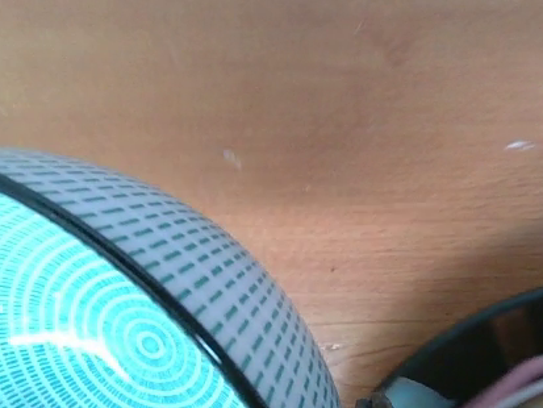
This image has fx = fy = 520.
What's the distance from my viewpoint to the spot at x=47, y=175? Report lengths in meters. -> It's 0.072 meters away.
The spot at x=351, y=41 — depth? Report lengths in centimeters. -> That's 18.2 centimeters.
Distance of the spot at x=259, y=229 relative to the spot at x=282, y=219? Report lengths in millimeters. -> 10 millimeters
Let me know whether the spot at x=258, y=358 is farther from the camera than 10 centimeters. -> no
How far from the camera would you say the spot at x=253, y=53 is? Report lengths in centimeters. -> Approximately 18.9 centimeters.
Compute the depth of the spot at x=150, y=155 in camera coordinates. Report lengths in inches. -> Depth: 7.9 inches.
